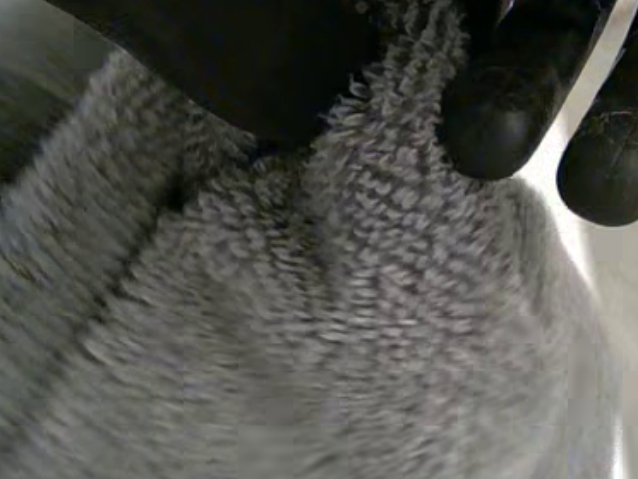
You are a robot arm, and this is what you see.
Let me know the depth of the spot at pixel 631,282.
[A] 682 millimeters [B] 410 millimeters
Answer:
A
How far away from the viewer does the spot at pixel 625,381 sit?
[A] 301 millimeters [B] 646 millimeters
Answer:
B
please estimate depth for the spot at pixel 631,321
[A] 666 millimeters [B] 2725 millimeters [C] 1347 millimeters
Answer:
A
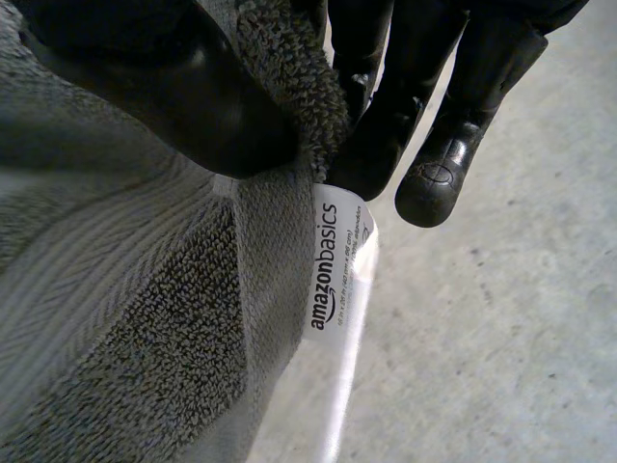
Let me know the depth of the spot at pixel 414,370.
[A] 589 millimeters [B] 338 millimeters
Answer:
A
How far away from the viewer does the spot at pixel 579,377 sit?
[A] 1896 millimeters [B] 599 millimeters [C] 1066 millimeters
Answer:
B
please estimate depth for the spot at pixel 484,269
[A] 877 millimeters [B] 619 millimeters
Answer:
B
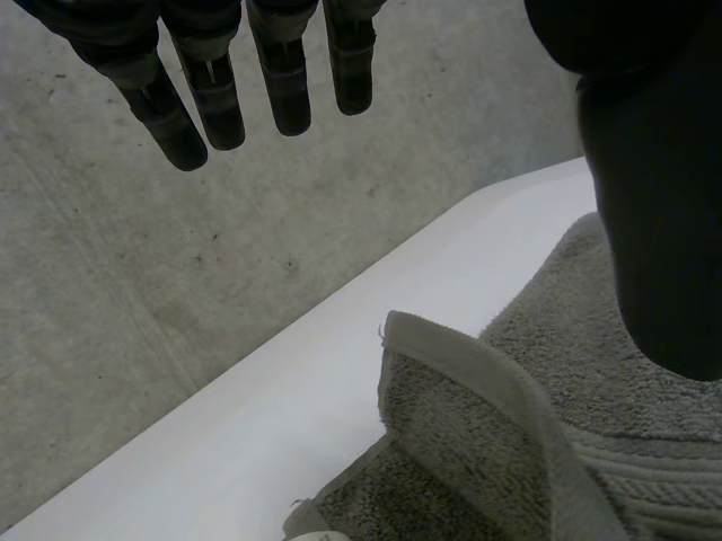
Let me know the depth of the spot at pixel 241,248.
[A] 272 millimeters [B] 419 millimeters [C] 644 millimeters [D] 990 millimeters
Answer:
C
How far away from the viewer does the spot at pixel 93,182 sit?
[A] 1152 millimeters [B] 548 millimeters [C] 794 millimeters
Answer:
B
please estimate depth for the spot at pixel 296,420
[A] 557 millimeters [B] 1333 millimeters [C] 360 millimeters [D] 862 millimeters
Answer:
C
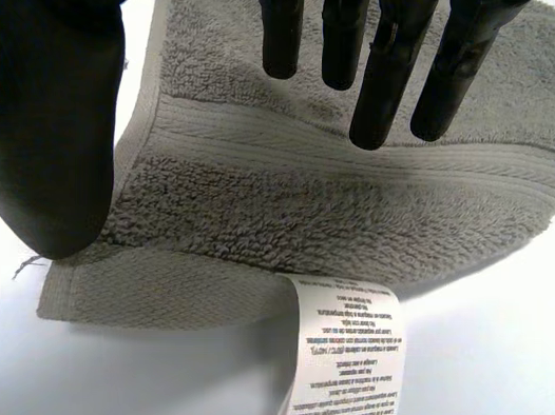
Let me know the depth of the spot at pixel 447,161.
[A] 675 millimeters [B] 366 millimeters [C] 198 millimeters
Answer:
C
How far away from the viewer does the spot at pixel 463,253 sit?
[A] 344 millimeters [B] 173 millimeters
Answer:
B
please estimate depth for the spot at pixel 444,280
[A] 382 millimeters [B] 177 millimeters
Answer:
B
